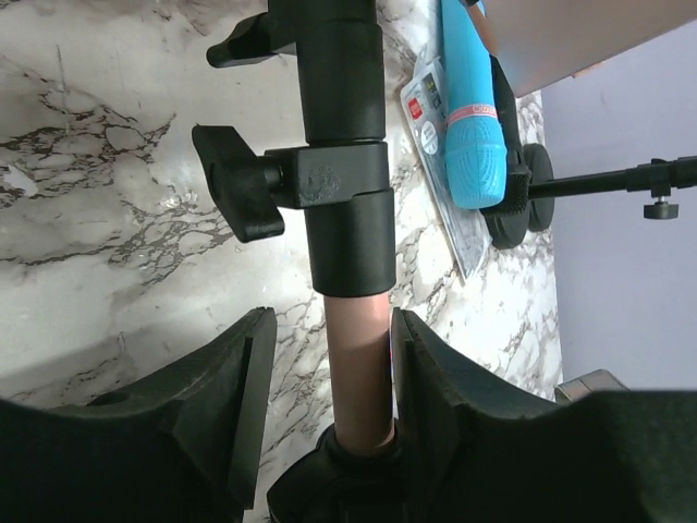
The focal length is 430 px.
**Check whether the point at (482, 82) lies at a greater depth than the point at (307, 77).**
Yes.

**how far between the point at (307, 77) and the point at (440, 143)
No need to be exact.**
Around 10 inches.

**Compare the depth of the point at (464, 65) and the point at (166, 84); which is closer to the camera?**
The point at (166, 84).

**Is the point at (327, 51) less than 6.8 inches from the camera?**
Yes.

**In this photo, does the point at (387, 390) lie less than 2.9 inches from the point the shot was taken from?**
No.

